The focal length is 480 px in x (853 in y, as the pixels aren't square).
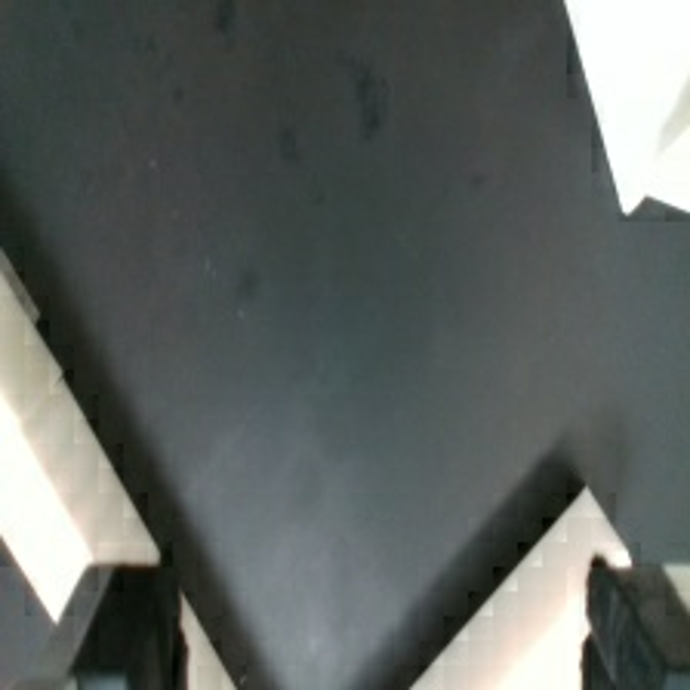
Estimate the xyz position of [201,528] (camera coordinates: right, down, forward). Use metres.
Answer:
(-0.062, 0.044, 0.204)

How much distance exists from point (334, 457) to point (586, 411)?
105 mm

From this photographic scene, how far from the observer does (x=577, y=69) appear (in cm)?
18.0

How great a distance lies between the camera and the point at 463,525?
0.21 m

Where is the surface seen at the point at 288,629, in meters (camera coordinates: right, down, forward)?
(-0.027, 0.072, 0.214)

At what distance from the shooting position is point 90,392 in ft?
0.63

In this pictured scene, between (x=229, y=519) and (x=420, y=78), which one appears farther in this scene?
(x=229, y=519)

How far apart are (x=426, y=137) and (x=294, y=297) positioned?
6.1 cm

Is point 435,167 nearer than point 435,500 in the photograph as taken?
Yes

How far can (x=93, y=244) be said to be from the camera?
0.18 m

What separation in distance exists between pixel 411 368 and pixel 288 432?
52 mm

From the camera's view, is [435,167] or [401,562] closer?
[435,167]

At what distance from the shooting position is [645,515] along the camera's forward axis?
212 mm

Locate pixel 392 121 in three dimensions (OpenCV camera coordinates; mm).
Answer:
(16, -45, 180)

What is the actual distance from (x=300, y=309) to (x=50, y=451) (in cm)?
9.2

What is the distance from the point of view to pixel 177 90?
0.575 ft

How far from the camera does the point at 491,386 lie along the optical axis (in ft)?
0.65

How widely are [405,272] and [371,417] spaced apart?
0.119 ft

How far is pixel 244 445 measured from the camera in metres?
0.20

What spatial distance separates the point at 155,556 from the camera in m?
0.20

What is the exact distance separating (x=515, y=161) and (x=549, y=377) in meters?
0.05
